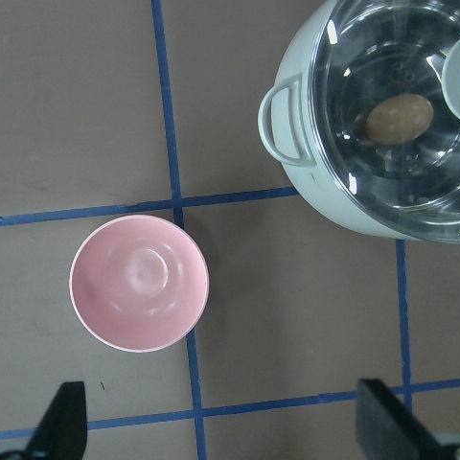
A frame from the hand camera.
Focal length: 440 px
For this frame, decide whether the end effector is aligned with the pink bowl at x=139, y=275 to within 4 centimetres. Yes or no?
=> no
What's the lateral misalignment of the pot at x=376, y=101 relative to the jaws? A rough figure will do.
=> 17 centimetres right
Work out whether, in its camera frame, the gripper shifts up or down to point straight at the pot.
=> up
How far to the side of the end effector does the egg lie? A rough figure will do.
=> 18 centimetres right
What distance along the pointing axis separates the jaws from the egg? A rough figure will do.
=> 25 centimetres
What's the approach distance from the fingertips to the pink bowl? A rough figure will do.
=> 31 centimetres
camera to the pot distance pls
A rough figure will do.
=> 43 centimetres
